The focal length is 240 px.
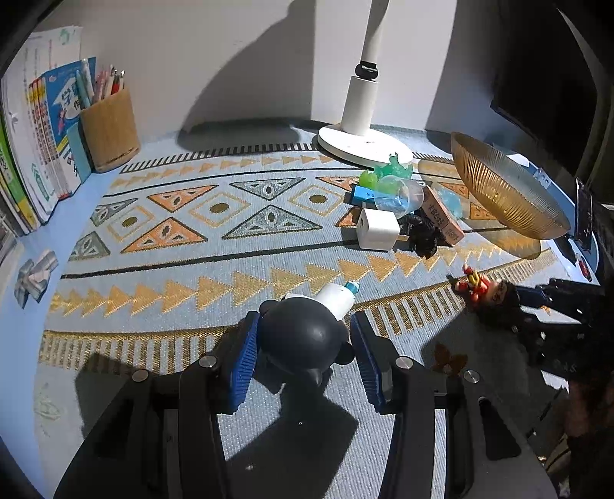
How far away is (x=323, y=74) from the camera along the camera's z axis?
319 mm

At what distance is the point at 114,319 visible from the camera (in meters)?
0.124

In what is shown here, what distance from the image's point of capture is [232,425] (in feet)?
0.321

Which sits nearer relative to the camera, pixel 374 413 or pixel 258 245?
pixel 374 413

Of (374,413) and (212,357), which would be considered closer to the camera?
(212,357)

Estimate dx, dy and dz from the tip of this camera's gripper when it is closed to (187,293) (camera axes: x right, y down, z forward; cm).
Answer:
(-8.1, -0.9, 1.8)

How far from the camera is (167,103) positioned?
0.288 m

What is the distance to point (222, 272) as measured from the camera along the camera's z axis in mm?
164

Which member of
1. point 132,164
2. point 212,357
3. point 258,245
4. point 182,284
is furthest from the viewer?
point 132,164

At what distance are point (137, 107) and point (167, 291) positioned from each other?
1.183 ft

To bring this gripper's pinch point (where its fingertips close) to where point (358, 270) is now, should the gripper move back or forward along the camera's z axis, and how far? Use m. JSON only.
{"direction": "forward", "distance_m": 0.048}

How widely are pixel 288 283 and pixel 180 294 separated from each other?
0.255ft

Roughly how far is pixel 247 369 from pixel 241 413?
0.044 m

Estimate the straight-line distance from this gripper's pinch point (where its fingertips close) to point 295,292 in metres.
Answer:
0.031

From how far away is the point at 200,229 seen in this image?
0.629 ft

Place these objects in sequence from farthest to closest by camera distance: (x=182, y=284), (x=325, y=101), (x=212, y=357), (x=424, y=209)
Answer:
(x=325, y=101)
(x=424, y=209)
(x=182, y=284)
(x=212, y=357)

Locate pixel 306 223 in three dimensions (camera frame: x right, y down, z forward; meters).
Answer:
(0.002, -0.029, 0.208)

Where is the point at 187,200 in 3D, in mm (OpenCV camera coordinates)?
(-120, -58, 218)

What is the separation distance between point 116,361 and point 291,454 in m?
0.122

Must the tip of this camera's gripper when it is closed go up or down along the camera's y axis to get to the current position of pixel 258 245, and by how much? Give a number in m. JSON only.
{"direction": "up", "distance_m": 0.044}

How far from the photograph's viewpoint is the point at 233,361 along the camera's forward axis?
7.8 cm

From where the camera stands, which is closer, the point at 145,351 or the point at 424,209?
the point at 145,351

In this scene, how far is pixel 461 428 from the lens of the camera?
44 mm

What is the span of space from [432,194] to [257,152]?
22.9 cm

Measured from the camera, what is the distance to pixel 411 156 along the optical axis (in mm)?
318

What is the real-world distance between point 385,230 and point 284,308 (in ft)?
0.369

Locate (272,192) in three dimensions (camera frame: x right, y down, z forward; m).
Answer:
(-0.033, -0.066, 0.237)
